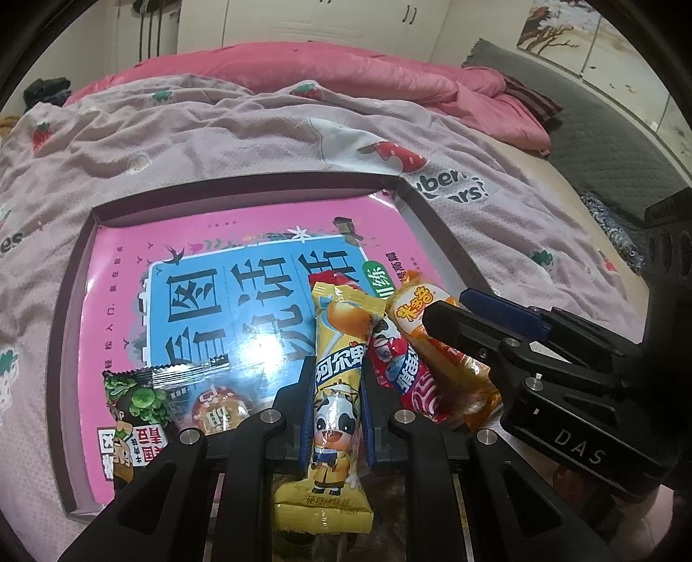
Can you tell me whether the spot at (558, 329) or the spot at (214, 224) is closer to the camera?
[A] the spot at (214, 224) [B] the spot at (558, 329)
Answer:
B
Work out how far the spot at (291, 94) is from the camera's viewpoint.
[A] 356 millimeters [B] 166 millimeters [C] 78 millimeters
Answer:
A
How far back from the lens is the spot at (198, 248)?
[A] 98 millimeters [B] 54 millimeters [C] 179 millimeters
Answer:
C
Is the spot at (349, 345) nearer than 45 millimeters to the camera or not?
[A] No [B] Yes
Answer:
A
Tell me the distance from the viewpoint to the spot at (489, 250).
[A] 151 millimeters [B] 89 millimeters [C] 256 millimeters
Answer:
C
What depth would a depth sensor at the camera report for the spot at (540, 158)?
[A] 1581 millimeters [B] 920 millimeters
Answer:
B
